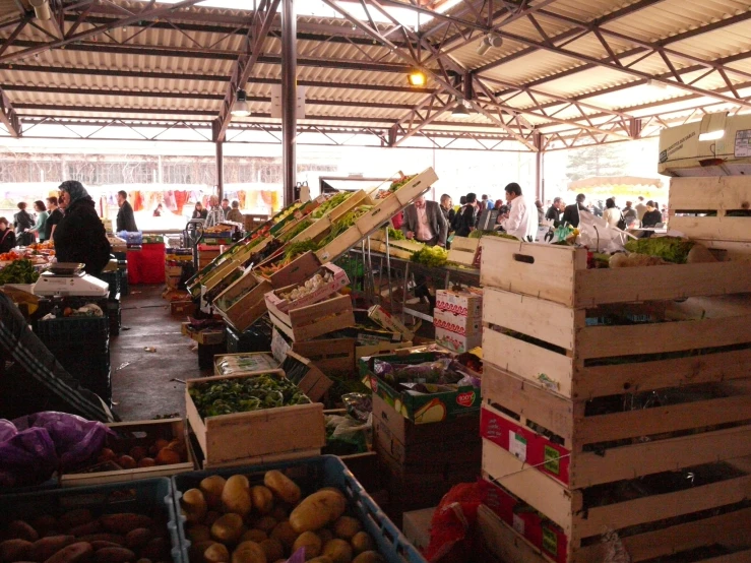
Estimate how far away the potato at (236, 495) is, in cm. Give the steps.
Opposite edges: (241, 474), (241, 515)
Actual size ≈ 14.5 cm
Size in pixels = 515 − 474 = 41 px
Focal length ≈ 670 px
Distance from the camera = focal length × actual size ÷ size in pixels = 670 × 14.5 ÷ 41 = 237.0 cm
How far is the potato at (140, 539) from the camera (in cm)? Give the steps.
Opposite edges: (124, 537), (152, 537)
Actual size ≈ 8.7 cm
Size in pixels = 152 − 124 = 28 px
Distance from the camera = focal length × actual size ÷ size in pixels = 670 × 8.7 ÷ 28 = 208.2 cm
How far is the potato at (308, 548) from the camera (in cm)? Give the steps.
Opposite edges: (291, 547), (322, 547)
Actual size ≈ 9.9 cm
Size in pixels = 322 − 291 = 31 px
Distance from the camera = focal length × actual size ÷ size in pixels = 670 × 9.9 ÷ 31 = 214.0 cm
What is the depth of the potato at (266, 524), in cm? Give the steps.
Opposite edges: (257, 520), (274, 528)
Actual size ≈ 6.6 cm
Size in pixels = √((274 − 257)² + (528 − 520)²) = 19 px
Distance from the camera = focal length × actual size ÷ size in pixels = 670 × 6.6 ÷ 19 = 232.7 cm
